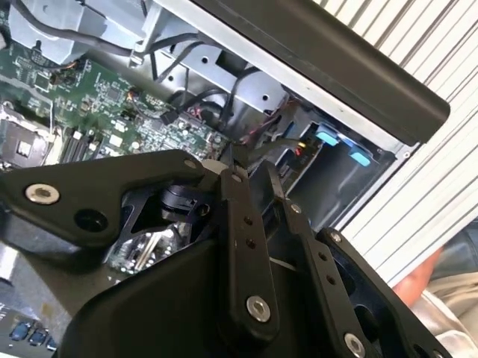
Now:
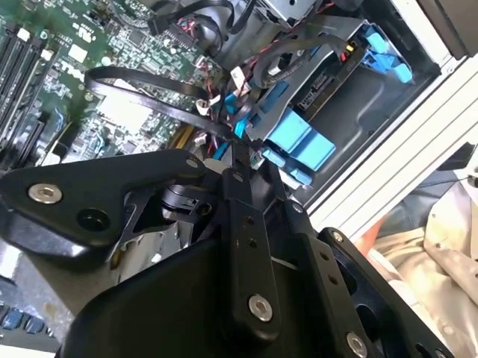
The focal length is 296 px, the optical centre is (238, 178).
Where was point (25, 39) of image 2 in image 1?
[78, 138]
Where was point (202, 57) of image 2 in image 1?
[210, 134]
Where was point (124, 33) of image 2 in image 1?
[148, 122]
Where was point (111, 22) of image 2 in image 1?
[138, 116]
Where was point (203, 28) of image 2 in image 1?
[210, 111]
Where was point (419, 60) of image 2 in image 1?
[375, 147]
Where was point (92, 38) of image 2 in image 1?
[125, 129]
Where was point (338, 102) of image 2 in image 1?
[328, 169]
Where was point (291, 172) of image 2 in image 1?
hidden
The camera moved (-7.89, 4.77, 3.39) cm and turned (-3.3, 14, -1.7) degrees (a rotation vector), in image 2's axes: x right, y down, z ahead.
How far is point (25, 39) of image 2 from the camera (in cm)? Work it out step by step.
Same point in image 1: (78, 138)
Lens distortion: small
With the camera's turn undone = (78, 138) rotated by (3.3, -14, 1.7) degrees = (-33, 104)
Disparity in y = 104 − 39 = 65 px
Pixels from centre = 104 − 178 = -74 px
Depth = (focal length × move down − pixels from centre × move ahead) ÷ disparity = (296 × 4.77 − (-74) × 3.39) ÷ 65 = (1411.92 − (-250.86)) ÷ 65 = 1662.78 ÷ 65 = 25.6 cm
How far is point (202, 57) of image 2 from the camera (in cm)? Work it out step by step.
Same point in image 1: (210, 134)
Lens distortion: small
With the camera's turn undone = (210, 134) rotated by (3.3, -14, 1.7) degrees = (135, 111)
Disparity in x = 135 − 202 = -67 px
Pixels from centre = 135 − 238 = -103 px
Depth = (focal length × move right − pixels from centre × move ahead) ÷ disparity = (296 × (-7.89) − (-103) × 3.39) ÷ (-67) = (-2335.44 − (-349.17)) ÷ (-67) = -1986.27 ÷ (-67) = 29.6 cm
